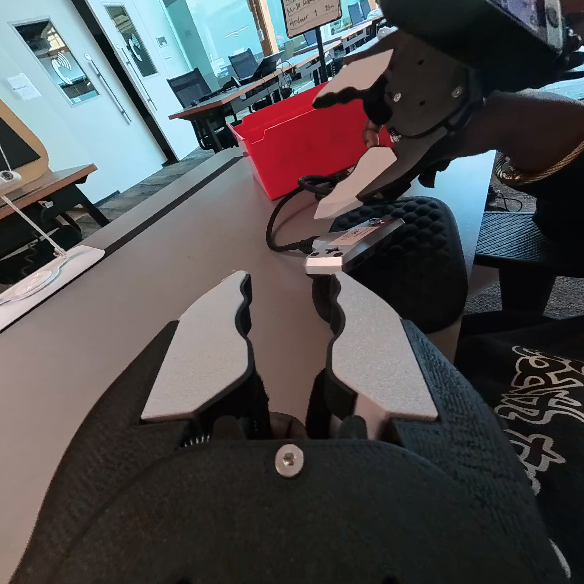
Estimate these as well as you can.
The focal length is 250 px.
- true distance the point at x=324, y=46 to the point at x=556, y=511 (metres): 4.34
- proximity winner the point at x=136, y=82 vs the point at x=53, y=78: point at x=53, y=78
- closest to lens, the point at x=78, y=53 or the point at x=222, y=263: point at x=222, y=263
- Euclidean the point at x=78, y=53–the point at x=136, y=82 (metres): 0.68
